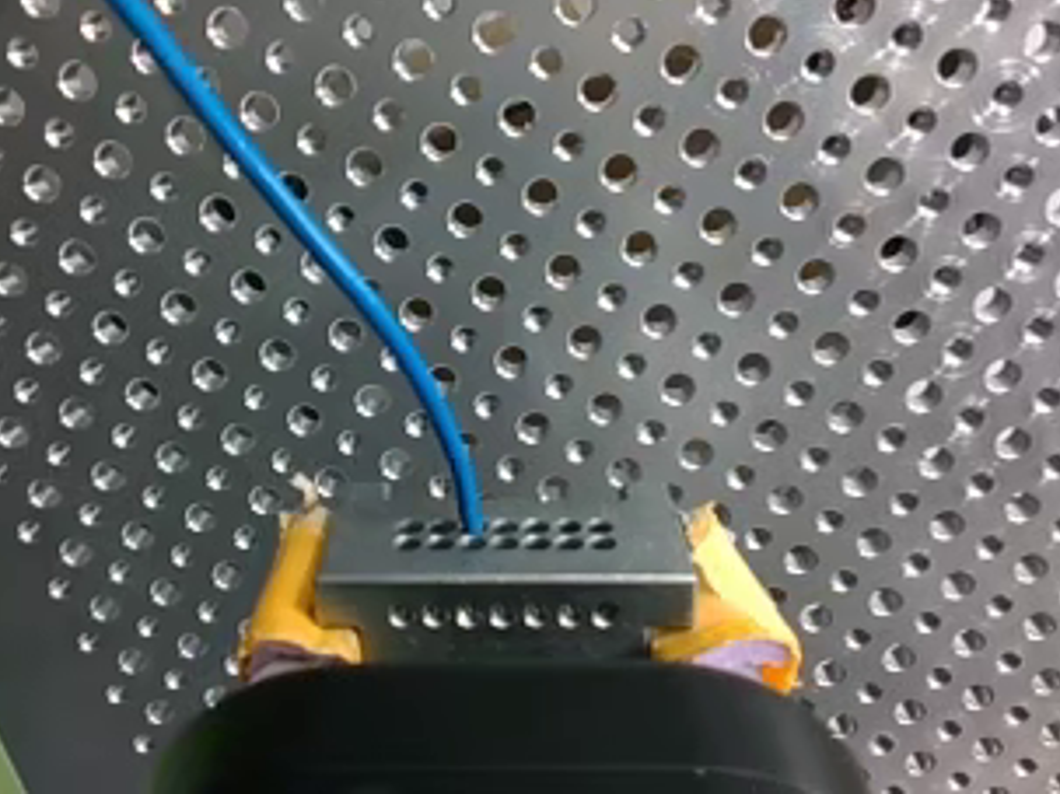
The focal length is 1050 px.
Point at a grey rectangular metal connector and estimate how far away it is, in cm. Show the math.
Location: (557, 585)
Opposite edges: (320, 580), (694, 580)
Apparent size = 694 - 320 = 374 px
Actual size ≈ 4.0 cm
Distance from the camera = focal length · actual size / apparent size = 1050 · 4.0 / 374 = 11.2 cm
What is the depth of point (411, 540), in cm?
11.9
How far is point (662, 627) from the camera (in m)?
0.113
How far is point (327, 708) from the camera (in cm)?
8.3
